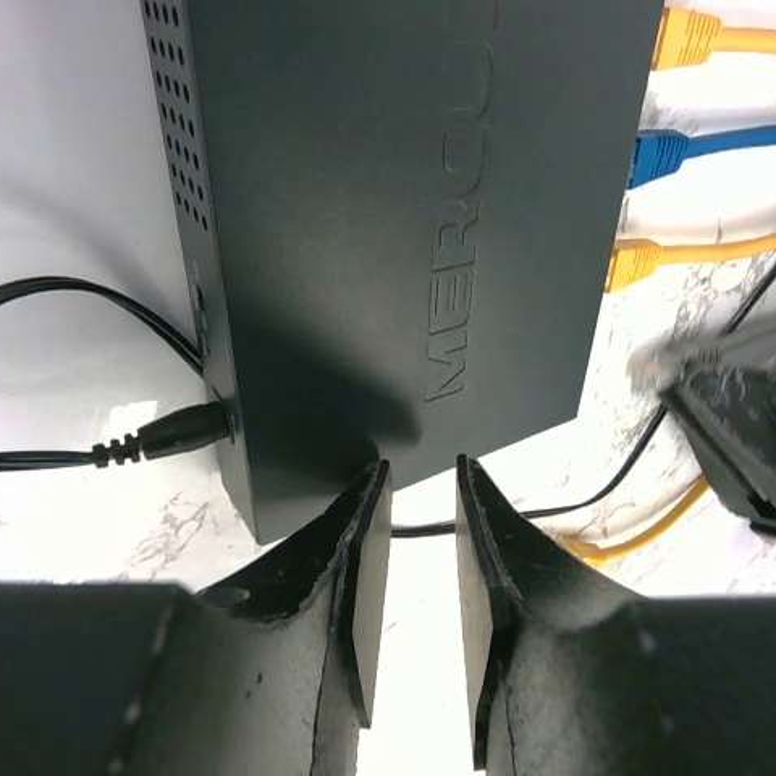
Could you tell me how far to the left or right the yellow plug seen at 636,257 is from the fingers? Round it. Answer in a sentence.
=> To line the gripper up with the yellow plug seen at 636,257, it needs to move 6 cm to the right.
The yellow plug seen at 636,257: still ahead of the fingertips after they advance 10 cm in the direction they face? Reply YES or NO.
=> NO.
